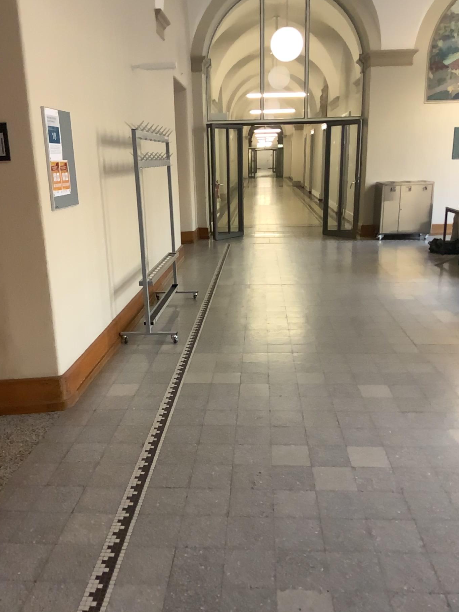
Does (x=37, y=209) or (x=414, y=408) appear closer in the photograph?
(x=37, y=209)

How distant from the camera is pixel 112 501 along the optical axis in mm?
2461

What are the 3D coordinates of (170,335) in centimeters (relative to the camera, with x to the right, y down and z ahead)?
(-51, 25, 466)

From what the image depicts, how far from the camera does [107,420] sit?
3.22 metres

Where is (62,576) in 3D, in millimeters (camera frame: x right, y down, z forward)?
(-630, 1021, 2024)

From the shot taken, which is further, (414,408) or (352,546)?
(414,408)

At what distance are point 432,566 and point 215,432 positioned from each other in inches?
53.5

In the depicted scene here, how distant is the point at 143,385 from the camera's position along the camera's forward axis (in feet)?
12.2

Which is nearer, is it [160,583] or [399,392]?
[160,583]

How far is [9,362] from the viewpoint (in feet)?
10.9

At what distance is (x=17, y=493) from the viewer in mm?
2532

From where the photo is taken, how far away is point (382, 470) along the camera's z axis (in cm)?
264

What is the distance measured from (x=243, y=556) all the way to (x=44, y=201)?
2208 mm

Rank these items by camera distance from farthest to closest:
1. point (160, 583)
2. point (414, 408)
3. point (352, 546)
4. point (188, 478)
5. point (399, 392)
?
point (399, 392) → point (414, 408) → point (188, 478) → point (352, 546) → point (160, 583)

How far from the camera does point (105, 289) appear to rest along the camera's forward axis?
14.5ft

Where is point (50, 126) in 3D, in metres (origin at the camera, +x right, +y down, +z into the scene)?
(-1.06, -1.07, 3.14)

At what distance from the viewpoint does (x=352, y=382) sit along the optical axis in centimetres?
368

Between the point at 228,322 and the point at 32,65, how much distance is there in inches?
107

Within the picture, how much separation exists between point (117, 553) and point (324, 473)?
1.06 metres

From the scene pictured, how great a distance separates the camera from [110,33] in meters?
4.50

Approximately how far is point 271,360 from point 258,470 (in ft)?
4.86

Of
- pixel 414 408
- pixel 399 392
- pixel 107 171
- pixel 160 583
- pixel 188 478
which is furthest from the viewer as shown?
pixel 107 171

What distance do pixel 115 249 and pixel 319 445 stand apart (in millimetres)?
2736
